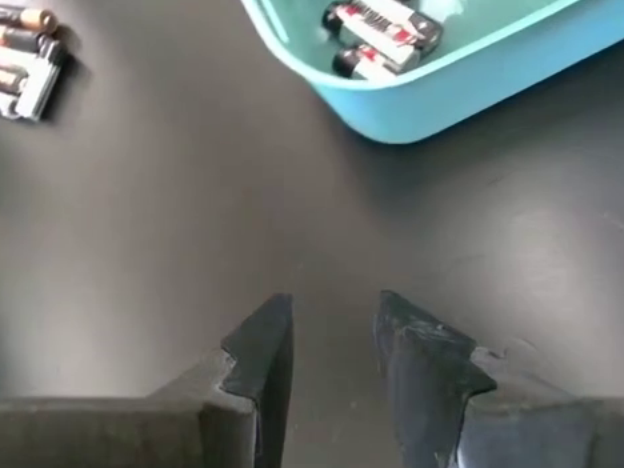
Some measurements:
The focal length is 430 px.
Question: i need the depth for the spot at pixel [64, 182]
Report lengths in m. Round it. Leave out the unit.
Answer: 0.25

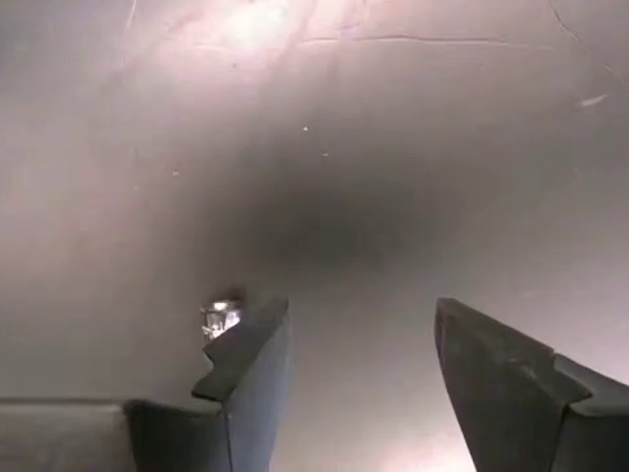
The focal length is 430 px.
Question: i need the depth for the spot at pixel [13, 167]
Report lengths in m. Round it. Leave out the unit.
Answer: 0.15

